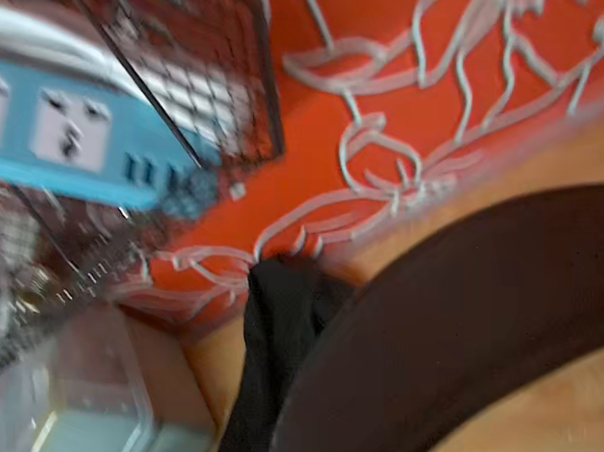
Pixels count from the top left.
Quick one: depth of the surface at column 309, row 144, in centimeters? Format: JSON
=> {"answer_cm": 53.8}
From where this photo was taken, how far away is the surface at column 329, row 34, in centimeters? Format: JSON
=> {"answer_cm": 44.7}
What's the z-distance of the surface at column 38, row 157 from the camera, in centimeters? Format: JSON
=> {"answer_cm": 29.4}
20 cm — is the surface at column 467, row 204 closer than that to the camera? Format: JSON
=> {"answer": false}
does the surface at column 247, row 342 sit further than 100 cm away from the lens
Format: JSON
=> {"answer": false}
